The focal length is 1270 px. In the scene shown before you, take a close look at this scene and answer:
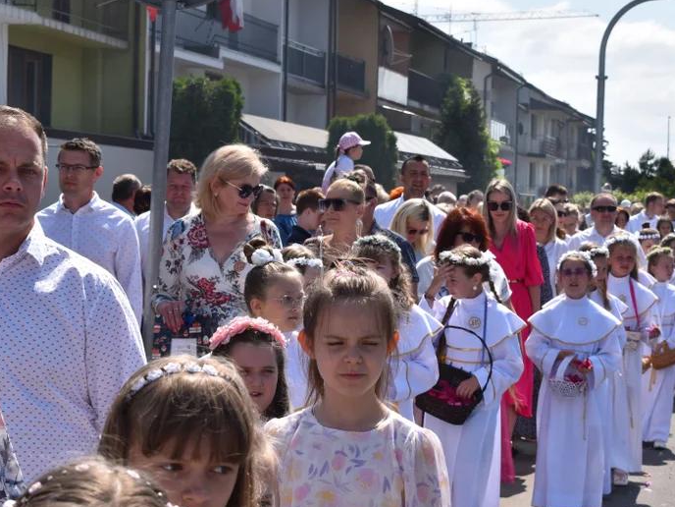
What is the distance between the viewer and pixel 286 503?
3.73 m

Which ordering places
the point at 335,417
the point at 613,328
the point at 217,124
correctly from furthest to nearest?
the point at 217,124 > the point at 613,328 > the point at 335,417

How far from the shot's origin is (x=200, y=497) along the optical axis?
2.55m

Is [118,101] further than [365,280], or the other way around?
[118,101]

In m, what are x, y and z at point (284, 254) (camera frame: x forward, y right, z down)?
(6.45, -0.27, 0.01)

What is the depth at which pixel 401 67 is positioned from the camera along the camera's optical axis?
44571mm

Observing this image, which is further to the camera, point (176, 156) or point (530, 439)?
point (176, 156)

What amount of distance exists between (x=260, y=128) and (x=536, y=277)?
60.9 feet

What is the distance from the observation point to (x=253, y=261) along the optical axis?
5.57 m

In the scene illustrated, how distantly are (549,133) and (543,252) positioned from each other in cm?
6709

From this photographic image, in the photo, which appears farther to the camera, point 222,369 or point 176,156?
point 176,156

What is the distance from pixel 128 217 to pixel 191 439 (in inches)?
187

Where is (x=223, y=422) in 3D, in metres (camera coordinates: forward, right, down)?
(2.62, -0.24, 0.35)

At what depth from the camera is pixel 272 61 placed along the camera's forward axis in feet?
108

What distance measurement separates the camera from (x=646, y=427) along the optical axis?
1189cm

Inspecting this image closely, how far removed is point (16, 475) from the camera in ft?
9.43

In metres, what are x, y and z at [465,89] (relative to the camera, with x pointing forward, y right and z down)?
(44.69, 4.49, -5.72)

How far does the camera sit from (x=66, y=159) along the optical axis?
7180mm

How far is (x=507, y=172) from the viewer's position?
221 ft

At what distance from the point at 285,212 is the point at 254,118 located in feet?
53.5

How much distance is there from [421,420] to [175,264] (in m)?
2.14

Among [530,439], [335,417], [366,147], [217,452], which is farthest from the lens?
[366,147]

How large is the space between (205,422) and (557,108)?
235ft
